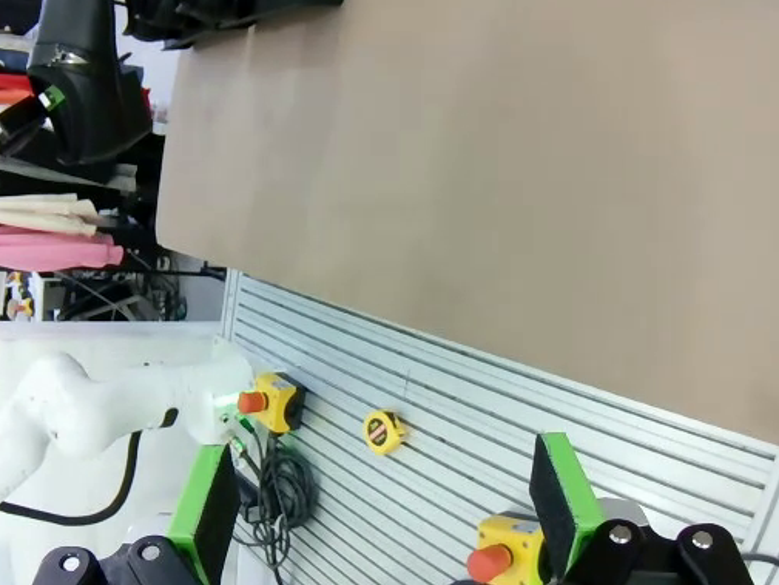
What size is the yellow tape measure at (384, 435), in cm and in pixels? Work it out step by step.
Physical size ≈ 6.1 cm
Edge pixels: (371, 413), (394, 450)
Apparent size = √((394 - 371)² + (450 - 413)²) = 44 px
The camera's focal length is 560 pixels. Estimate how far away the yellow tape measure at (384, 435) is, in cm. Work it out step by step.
Depth = focal length × physical size / apparent size = 560 × 6.1 / 44 = 77.6 cm
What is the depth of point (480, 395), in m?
0.67
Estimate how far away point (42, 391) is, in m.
0.76
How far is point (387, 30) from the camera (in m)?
0.60
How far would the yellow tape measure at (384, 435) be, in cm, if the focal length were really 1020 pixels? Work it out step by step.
Depth = focal length × physical size / apparent size = 1020 × 6.1 / 44 = 141.4 cm
